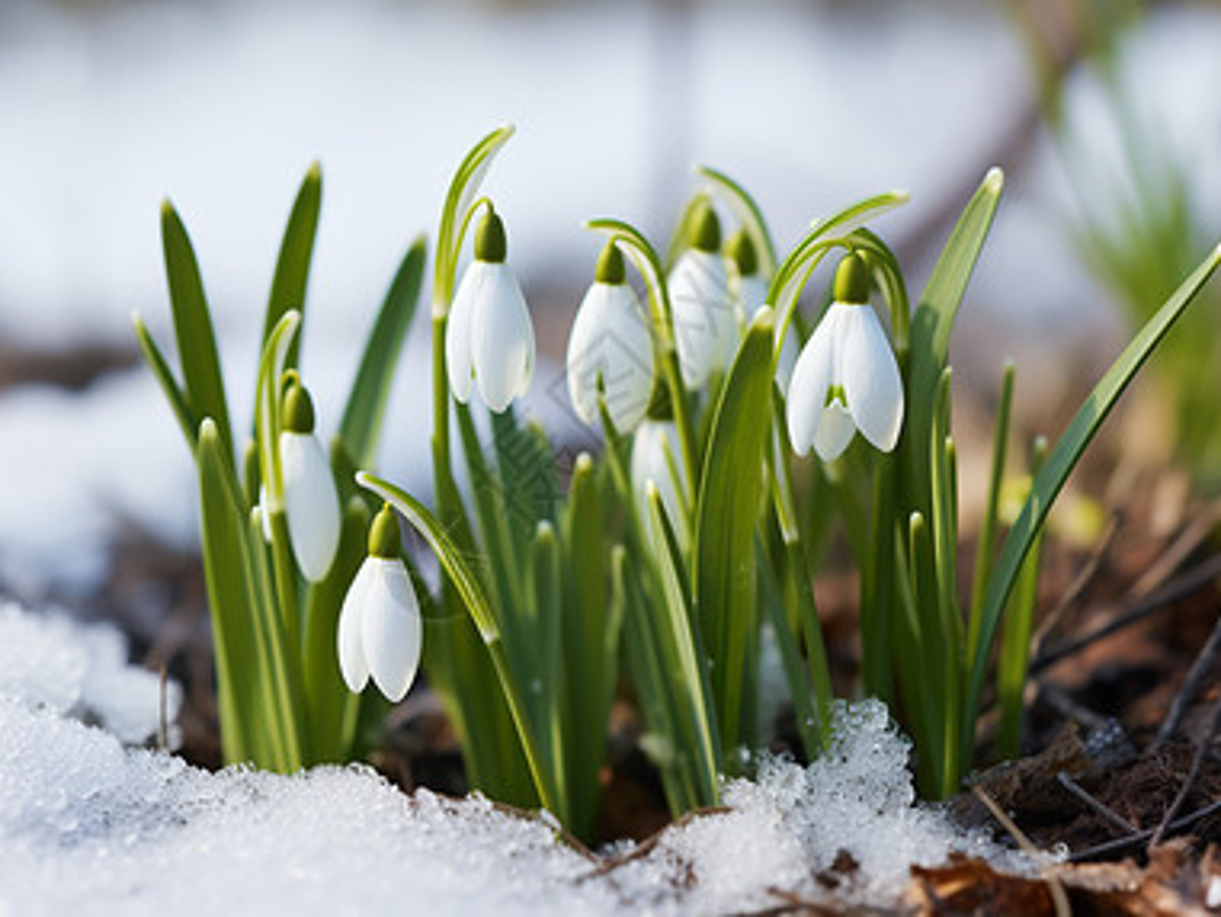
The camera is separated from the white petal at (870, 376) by 33cm.
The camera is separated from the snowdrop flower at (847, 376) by 33cm.
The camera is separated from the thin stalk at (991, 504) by 37cm.
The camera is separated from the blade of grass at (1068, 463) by 35cm.
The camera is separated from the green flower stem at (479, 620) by 35cm.
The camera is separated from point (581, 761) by 39cm.
